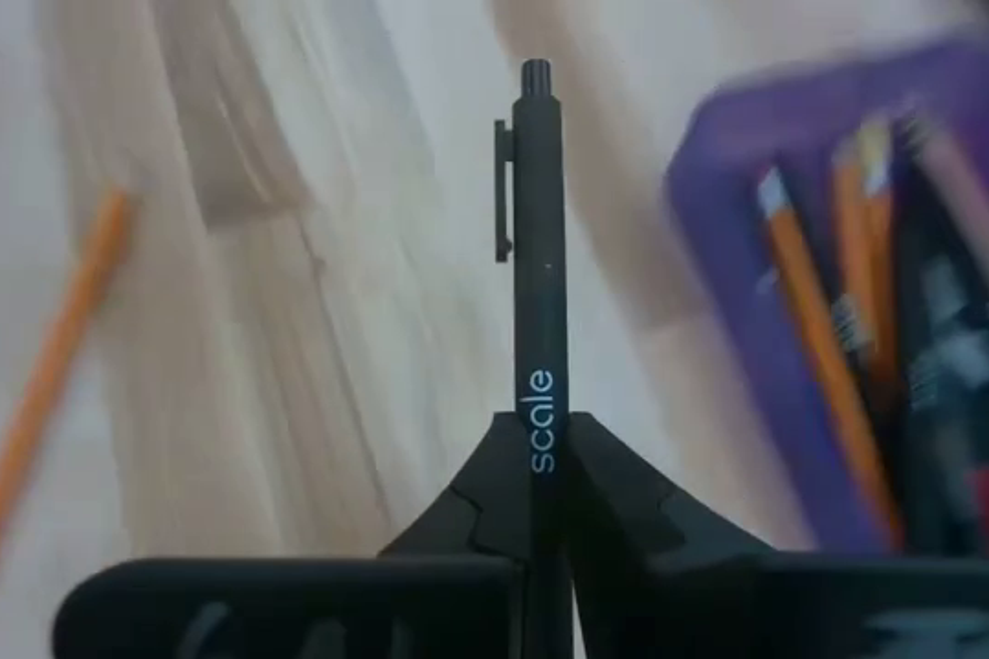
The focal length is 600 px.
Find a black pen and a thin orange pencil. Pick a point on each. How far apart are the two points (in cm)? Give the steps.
Black pen: at (529, 147), depth ≈ 11.2 cm
Thin orange pencil: at (791, 250), depth ≈ 21.1 cm
Difference in the image plane ≈ 10.1 cm
Depth difference = 21.1 - 11.2 = 9.9 cm
Straight-line distance = √(difference in the image plane² + depth difference²) = √(10.1² + 9.9²) = 14.1 cm
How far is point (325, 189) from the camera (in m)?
0.214
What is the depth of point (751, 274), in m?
0.183
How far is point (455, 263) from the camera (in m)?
0.210
